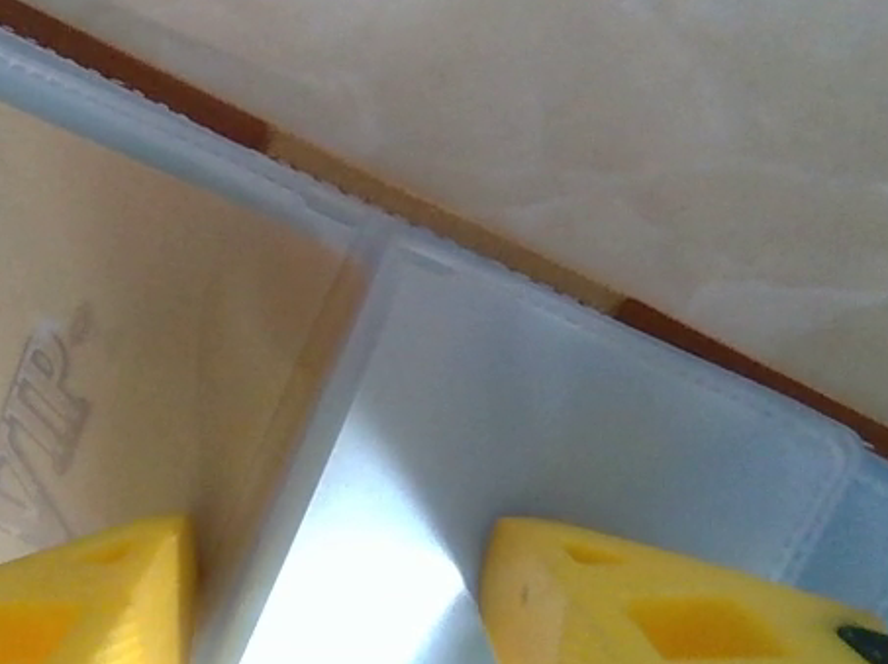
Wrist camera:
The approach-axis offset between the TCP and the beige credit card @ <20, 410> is 6 mm.
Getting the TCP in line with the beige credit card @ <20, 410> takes 40 mm to the left and 17 mm up.
